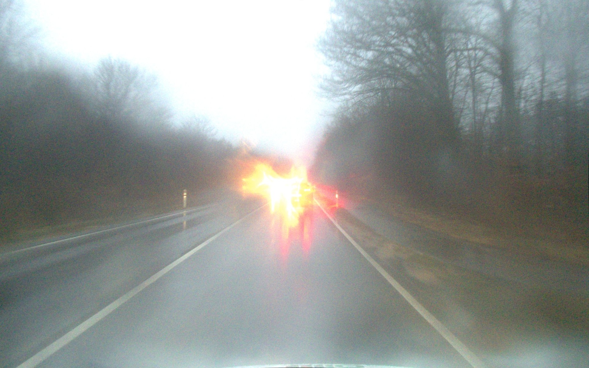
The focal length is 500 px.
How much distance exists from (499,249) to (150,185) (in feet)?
113

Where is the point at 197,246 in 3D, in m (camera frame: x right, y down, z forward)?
(-2.32, 1.43, 11.29)

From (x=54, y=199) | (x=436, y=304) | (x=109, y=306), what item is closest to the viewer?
(x=109, y=306)

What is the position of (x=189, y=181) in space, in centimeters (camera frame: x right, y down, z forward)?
(-665, 0, 2999)

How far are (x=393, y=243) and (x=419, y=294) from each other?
6121 mm

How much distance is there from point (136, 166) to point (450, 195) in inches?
950

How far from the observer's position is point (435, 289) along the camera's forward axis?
7263 mm

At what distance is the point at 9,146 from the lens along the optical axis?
80.6 ft

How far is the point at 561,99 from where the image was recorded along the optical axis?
54.5 ft

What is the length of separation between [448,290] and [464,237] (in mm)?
7218

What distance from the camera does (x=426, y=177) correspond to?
3930 centimetres

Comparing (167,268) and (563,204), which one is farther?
(563,204)

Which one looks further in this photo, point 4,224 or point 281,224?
point 281,224

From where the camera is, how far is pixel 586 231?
1214 centimetres

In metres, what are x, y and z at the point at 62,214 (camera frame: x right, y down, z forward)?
(-10.91, 1.48, 22.83)

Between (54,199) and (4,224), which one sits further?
(54,199)

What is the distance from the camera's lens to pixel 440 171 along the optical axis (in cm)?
3043

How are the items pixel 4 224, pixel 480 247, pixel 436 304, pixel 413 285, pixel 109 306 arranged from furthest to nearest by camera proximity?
pixel 4 224
pixel 480 247
pixel 413 285
pixel 436 304
pixel 109 306

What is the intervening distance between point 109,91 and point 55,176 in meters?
13.5

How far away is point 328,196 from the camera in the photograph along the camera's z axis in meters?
29.7

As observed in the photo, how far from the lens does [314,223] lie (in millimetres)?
24519

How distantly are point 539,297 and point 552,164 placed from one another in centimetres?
965

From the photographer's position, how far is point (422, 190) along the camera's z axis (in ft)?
126
